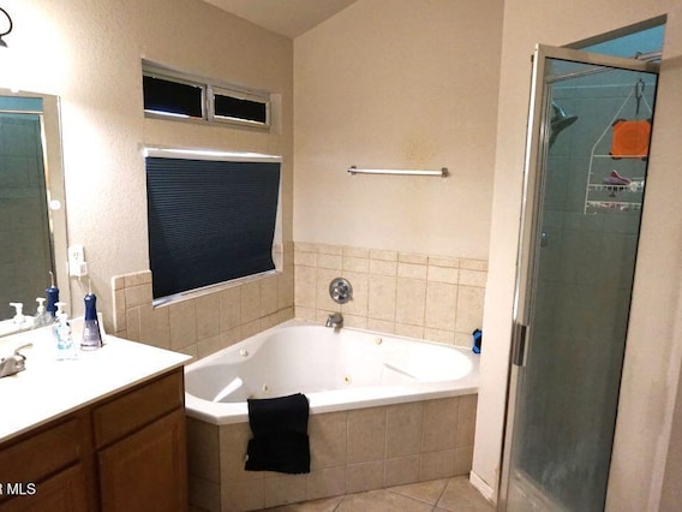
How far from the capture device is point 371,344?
3.27m

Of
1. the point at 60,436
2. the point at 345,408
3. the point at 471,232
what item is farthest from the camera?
the point at 471,232

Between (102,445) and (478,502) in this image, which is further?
(478,502)

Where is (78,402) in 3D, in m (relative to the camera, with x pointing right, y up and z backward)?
(-0.82, -0.46, -1.48)

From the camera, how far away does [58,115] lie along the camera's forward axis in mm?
1950

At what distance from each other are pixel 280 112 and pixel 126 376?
2.19m

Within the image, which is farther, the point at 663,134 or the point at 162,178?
the point at 162,178

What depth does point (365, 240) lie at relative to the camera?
3.33m

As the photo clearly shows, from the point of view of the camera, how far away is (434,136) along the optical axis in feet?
9.90

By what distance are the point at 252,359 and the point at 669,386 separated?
2258 mm

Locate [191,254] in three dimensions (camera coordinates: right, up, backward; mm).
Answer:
(-883, 11, -2791)

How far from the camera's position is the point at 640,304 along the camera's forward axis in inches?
62.0

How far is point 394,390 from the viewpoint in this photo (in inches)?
95.4

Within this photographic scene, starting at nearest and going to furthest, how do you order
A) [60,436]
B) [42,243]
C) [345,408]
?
[60,436]
[42,243]
[345,408]

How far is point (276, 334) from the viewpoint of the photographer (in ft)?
10.8

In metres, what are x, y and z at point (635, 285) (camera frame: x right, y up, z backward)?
(0.98, -0.10, -1.60)

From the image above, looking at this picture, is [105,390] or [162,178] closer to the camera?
[105,390]

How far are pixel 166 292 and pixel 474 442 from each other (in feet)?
6.11

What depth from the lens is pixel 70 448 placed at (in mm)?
1466

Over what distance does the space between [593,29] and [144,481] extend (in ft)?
7.54

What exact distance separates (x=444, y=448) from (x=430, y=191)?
1.54 meters

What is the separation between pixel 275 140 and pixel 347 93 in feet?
1.93

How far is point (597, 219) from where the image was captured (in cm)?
193
